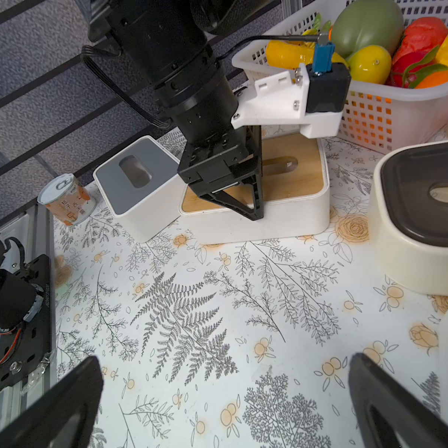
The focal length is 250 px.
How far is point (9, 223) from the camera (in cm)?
57.6
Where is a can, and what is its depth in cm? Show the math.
Position in the image: (66, 198)
Endpoints: (50, 182), (83, 220)
Size in pixels = √((83 - 50)² + (220 - 182)²) = 50 px
Actual size ≈ 9.5 cm
Distance from the camera = focal length × actual size / size in pixels = 250 × 9.5 / 50 = 47.5 cm
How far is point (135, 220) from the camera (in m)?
0.36
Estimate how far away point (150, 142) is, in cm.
46.3
